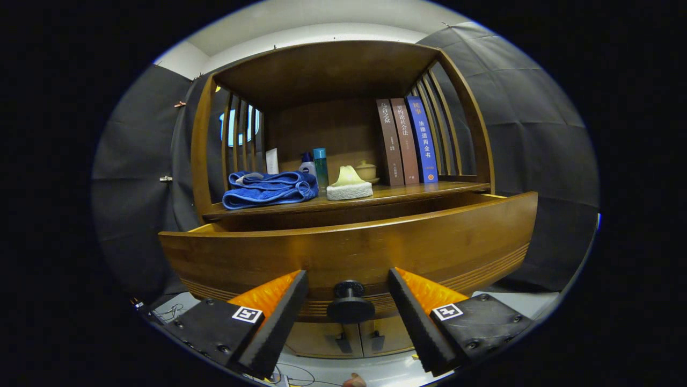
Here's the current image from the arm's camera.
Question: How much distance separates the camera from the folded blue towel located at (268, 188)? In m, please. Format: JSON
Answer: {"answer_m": 0.295}

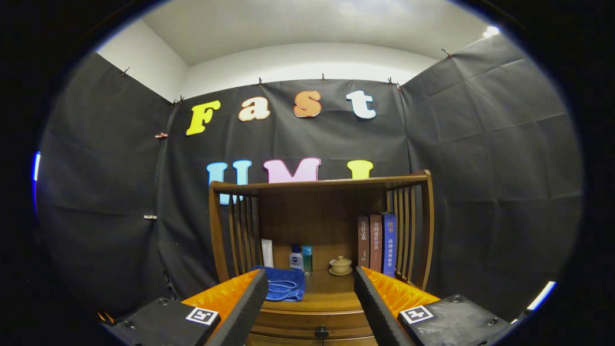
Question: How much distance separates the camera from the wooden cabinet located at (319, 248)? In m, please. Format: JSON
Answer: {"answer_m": 0.705}

